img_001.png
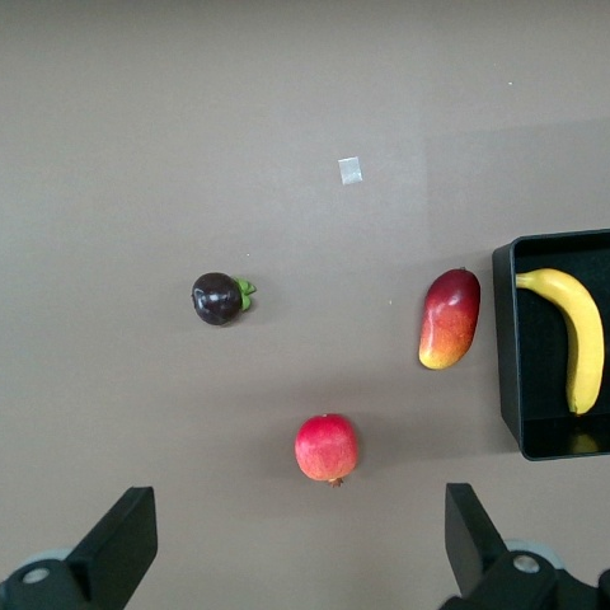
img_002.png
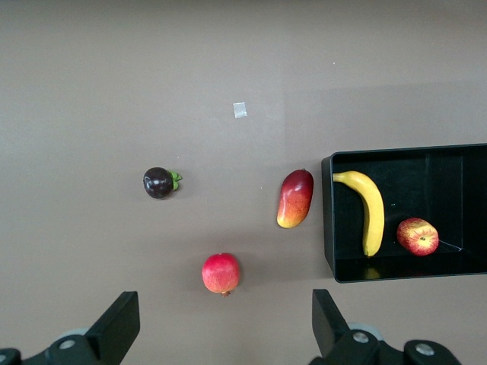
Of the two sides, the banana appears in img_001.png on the right.
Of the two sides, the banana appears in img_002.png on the right.
